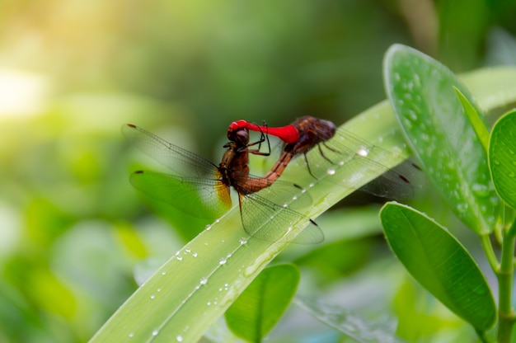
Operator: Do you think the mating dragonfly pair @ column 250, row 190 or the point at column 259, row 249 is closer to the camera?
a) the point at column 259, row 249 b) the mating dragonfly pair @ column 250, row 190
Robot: a) the point at column 259, row 249
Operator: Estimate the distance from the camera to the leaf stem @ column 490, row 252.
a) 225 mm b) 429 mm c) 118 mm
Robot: a) 225 mm
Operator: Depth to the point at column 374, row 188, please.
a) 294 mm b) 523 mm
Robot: a) 294 mm
